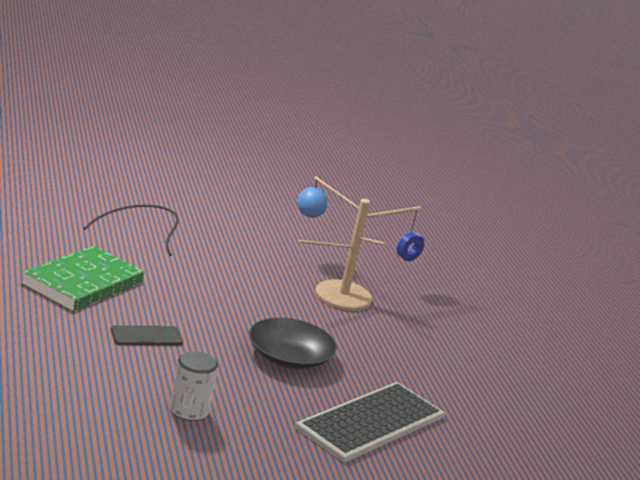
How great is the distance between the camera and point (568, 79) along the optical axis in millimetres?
5084

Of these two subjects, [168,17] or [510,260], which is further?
[168,17]

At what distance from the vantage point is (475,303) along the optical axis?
10.126 feet

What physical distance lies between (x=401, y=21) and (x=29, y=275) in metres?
3.00

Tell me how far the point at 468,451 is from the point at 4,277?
3.411 feet

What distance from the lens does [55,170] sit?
330.3 centimetres

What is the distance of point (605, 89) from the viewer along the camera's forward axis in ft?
16.60

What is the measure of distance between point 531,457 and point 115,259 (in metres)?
1.00

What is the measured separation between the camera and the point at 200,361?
2377 mm

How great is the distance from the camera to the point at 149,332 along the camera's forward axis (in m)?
2.64

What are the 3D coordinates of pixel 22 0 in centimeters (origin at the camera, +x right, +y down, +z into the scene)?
(-105.3, -84.8, 458.8)

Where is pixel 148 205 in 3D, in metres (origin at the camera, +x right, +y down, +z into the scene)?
(-0.425, -0.085, 3.210)

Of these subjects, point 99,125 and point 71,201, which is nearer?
point 71,201

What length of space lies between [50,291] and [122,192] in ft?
2.01

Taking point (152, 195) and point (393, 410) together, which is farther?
point (152, 195)

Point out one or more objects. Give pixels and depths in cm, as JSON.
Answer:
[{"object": "bowl", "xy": [292, 342], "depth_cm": 272.8}, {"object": "phone", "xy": [146, 335], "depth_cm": 262.7}]

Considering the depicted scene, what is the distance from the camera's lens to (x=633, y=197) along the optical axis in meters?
3.99

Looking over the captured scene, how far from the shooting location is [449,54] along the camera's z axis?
16.631 ft
